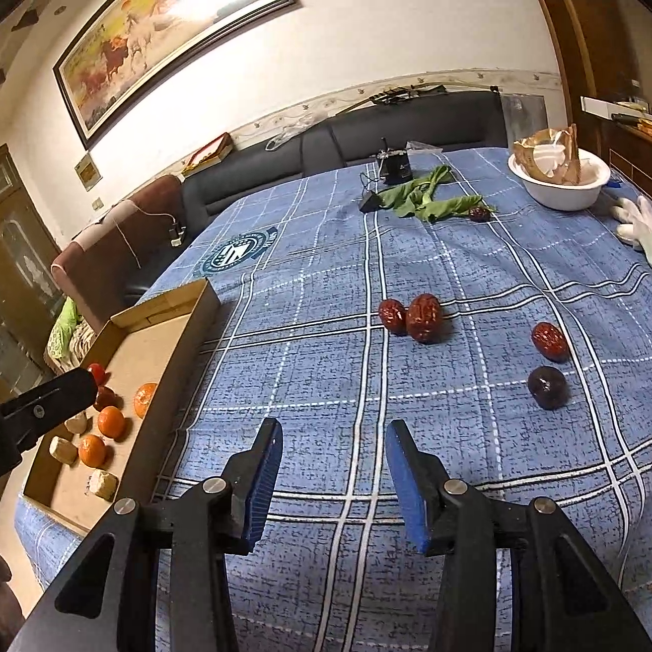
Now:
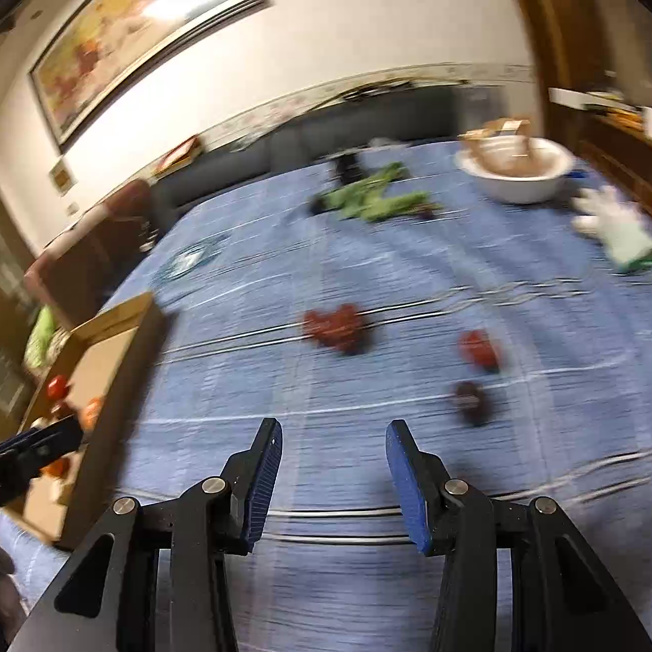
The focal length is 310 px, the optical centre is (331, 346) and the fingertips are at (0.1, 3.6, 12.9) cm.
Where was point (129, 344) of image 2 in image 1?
[182, 330]
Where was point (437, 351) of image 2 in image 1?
[511, 341]
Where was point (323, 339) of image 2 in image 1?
[397, 328]
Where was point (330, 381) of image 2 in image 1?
[411, 368]
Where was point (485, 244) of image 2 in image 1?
[540, 247]
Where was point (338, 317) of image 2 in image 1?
[416, 308]
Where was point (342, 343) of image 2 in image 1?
[418, 333]
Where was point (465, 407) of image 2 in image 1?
[544, 391]
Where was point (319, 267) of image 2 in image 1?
[383, 261]
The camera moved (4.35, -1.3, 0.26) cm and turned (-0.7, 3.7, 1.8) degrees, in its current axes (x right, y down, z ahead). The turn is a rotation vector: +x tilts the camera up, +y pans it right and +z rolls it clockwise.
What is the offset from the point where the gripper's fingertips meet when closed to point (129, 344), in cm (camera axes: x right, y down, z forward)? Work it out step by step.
Same point in image 1: (182, 330)
Lens distortion: too large to triangulate
Depth by eye ≈ 27.0 cm
Right of the camera ≈ -20.9 cm
Down from the camera ≈ -0.2 cm
From the fingertips = (right, down, depth) - fingertips = (-20.9, -0.2, 27.0) - (0.1, 3.6, 12.9) = (-21.0, -3.8, 14.1) cm
If I closed now, would that point be between the fingertips? no
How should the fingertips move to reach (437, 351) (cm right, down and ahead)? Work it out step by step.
Same point in image 1: (511, 341)
Lens distortion: too large to triangulate
Depth by eye ≈ 20.3 cm
Right of the camera ≈ 7.2 cm
Down from the camera ≈ 0.3 cm
From the fingertips = (right, down, depth) - fingertips = (7.2, 0.3, 20.3) - (0.1, 3.6, 12.9) = (7.1, -3.3, 7.4) cm
If I closed now, would that point be between the fingertips? no
